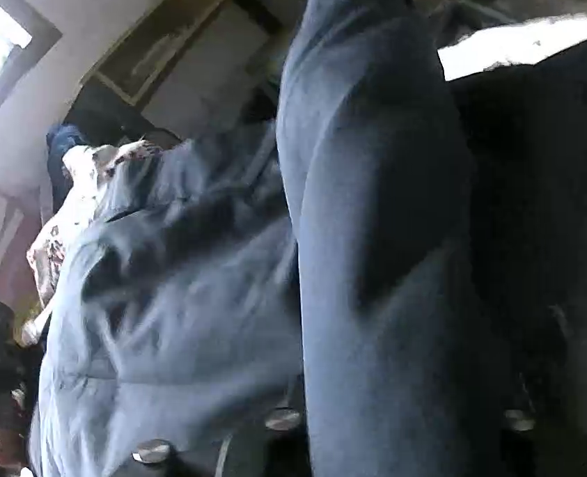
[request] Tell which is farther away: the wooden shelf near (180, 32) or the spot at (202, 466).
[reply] The wooden shelf near (180, 32), I'd say.
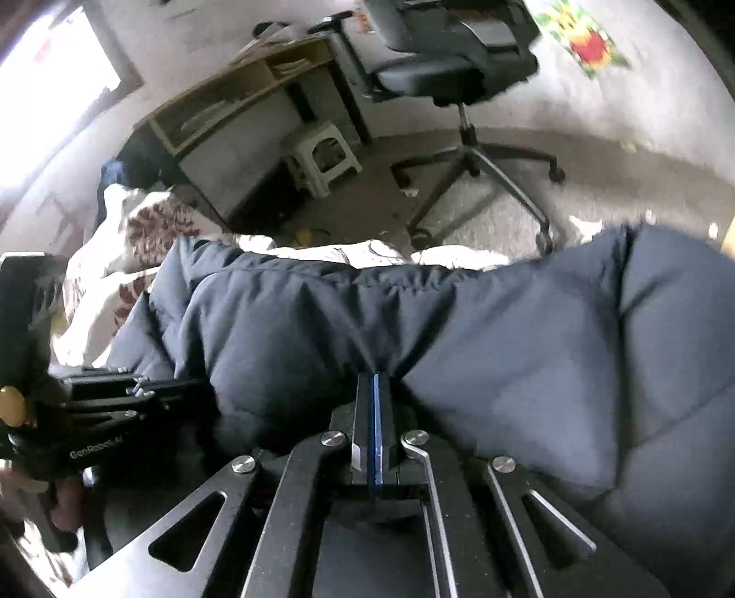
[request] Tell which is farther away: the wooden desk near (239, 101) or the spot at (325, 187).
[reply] The spot at (325, 187), I'd say.
